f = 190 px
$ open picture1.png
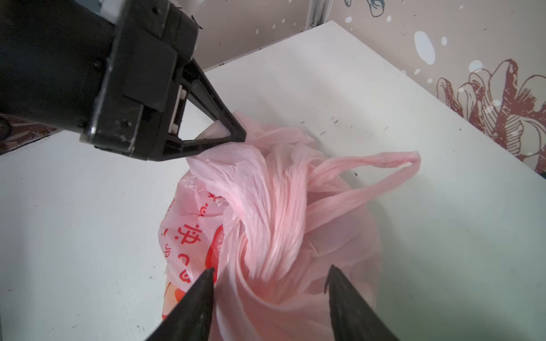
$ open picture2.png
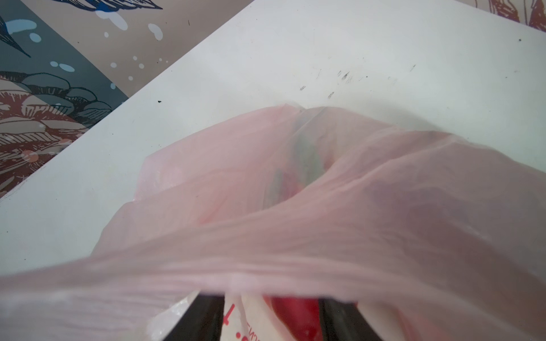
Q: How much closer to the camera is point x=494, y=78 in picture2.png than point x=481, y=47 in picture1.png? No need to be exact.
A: 80 millimeters.
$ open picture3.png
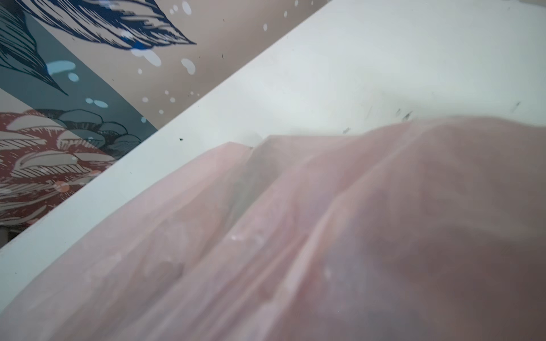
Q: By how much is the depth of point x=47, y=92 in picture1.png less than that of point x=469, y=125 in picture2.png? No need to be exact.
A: 141 millimeters.
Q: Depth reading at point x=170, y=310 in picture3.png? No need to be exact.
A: 82 millimeters.
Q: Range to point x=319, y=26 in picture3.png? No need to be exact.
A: 315 millimeters.
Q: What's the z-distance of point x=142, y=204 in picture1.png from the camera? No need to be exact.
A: 265 millimeters.
